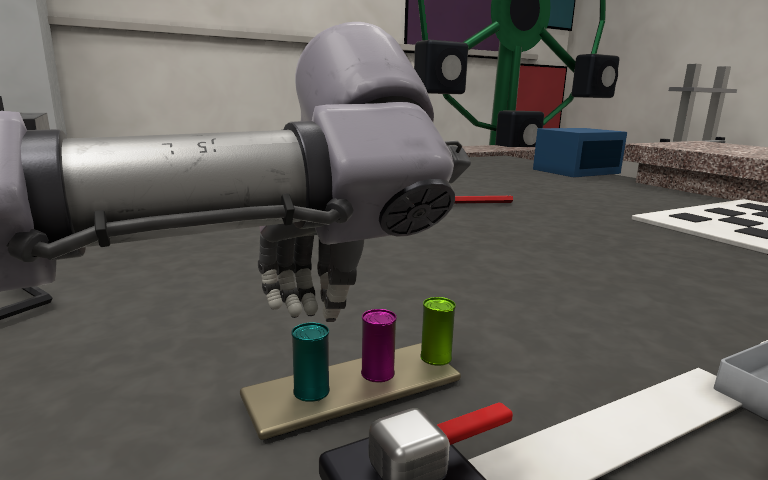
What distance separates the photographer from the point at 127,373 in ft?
2.253

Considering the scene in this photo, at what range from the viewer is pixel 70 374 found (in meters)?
0.681

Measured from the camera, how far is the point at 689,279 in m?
1.102

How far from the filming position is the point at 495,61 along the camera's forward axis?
518.2cm

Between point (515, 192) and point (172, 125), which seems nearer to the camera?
point (515, 192)

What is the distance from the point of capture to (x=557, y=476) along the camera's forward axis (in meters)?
0.506

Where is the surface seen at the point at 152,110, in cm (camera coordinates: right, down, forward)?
(-177.8, -99.5, 379.0)

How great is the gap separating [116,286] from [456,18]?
4.607 m

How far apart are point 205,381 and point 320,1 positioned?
13.613 ft

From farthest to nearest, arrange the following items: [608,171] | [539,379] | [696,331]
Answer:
[608,171] → [696,331] → [539,379]

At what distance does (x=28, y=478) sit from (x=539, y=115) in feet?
11.888

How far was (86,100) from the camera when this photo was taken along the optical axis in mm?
3572

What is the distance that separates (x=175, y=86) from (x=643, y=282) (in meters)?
3.733

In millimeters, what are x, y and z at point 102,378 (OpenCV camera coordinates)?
(-384, 189, 673)

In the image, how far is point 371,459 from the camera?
45.3 centimetres

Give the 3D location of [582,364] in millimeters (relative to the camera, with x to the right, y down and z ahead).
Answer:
(298, 187, 740)

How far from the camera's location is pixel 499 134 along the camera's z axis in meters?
3.621

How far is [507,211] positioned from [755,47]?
155.96 inches

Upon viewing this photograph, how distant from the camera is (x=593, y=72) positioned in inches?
147.21

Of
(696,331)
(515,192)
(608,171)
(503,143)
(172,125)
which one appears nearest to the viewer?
(696,331)

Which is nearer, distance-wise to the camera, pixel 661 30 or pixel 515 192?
pixel 515 192

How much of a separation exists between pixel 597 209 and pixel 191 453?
1.611 meters
